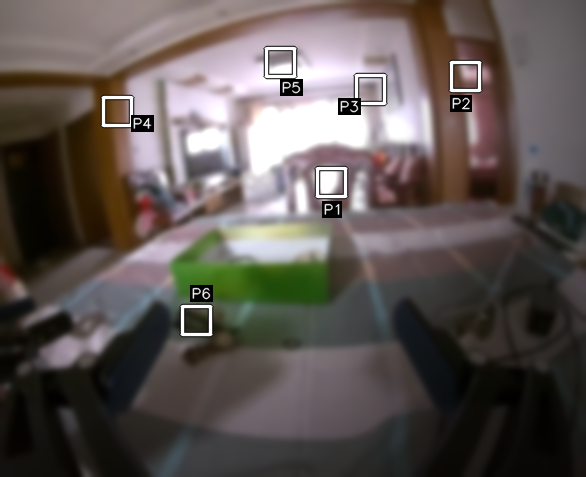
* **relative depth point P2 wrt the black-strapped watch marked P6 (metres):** 3.14
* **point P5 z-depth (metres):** 3.79
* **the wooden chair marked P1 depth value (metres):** 1.21
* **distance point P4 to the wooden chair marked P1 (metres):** 3.13
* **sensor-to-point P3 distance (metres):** 5.08
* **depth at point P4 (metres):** 2.63
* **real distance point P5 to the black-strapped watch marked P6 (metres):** 4.60
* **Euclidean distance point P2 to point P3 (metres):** 2.19
